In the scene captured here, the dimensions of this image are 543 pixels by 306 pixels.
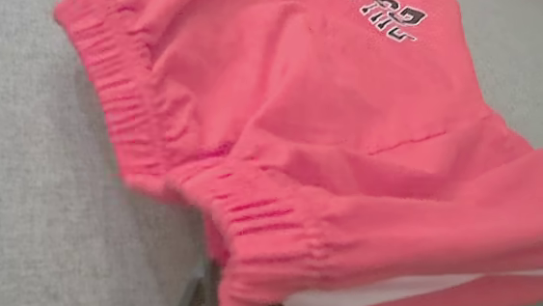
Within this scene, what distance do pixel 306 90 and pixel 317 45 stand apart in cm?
4.4

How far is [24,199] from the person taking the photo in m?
0.15

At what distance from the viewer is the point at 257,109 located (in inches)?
7.31

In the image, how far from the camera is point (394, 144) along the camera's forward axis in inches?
8.94

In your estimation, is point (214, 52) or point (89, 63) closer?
point (89, 63)

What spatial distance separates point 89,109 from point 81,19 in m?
0.04

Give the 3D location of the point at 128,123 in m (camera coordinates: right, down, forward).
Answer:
(-0.047, -0.010, 0.155)

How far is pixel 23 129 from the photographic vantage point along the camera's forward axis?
0.561ft

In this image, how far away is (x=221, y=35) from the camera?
0.22 m

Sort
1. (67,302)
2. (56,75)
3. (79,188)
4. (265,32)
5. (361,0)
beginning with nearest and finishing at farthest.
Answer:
(67,302)
(79,188)
(56,75)
(265,32)
(361,0)

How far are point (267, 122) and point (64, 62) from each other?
0.298ft

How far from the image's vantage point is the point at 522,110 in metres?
0.35

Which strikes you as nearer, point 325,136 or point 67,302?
point 67,302

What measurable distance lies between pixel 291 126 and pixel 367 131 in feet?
0.16

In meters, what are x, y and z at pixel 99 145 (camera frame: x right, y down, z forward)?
(-0.066, -0.003, 0.180)

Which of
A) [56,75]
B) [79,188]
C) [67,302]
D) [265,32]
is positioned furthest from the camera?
[265,32]

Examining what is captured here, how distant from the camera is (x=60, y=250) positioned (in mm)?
150

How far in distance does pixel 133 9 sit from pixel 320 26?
113 millimetres

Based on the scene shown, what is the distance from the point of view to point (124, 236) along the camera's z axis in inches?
6.40

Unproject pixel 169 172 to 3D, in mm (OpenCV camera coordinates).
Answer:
(-32, 6, 147)

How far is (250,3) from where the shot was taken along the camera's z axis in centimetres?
24.7

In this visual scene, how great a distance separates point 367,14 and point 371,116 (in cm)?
9.2

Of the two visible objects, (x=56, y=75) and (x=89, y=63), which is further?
(x=56, y=75)
